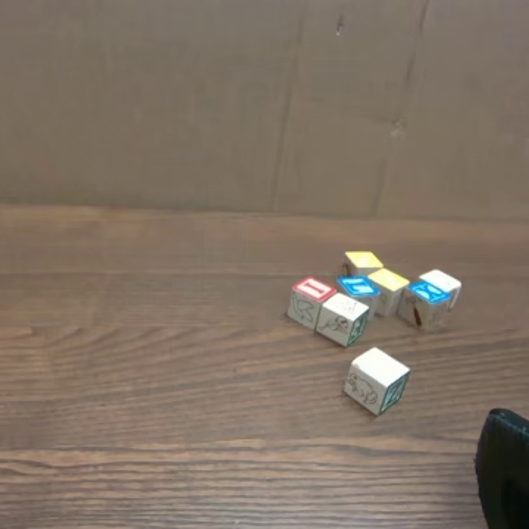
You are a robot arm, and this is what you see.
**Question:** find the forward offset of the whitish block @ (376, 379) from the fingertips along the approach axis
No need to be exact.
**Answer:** 7in

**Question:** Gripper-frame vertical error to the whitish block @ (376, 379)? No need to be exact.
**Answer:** down: 6in

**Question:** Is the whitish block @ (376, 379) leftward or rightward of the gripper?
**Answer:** right

